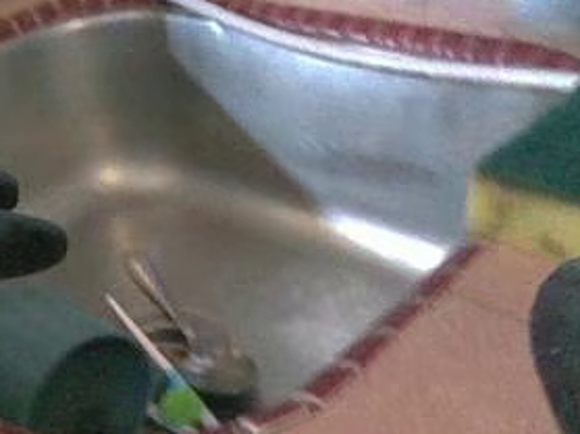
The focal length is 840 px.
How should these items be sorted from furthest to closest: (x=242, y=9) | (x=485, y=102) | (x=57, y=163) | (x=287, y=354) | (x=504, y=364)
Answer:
(x=57, y=163) → (x=242, y=9) → (x=287, y=354) → (x=485, y=102) → (x=504, y=364)

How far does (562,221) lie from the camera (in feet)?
0.910

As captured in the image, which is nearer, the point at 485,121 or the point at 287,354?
the point at 485,121

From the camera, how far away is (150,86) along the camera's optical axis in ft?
1.997

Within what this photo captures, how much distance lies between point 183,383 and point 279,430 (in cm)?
24.4

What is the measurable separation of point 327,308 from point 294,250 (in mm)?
64

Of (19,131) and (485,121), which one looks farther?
(19,131)

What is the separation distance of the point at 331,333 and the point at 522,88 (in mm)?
180

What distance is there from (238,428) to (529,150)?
145 mm

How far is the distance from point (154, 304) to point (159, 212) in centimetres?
10.4

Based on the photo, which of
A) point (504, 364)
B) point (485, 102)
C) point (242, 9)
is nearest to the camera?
point (504, 364)

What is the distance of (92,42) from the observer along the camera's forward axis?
0.596 m

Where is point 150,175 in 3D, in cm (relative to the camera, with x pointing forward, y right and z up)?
(63.5, -10.7, 3.2)

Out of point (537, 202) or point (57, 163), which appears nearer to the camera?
point (537, 202)

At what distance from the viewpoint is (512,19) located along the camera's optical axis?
17.95 inches

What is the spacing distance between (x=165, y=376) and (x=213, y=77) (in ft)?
0.725

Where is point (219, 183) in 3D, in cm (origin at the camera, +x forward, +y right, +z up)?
(61.8, -5.3, 2.4)

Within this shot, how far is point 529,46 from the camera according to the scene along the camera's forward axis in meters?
0.442

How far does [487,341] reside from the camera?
252 millimetres

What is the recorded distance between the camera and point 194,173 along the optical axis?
2.056ft

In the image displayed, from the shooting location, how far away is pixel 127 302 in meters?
0.547

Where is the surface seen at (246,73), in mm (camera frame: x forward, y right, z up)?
(558, -30, 95)

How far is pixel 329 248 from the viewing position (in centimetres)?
56.2
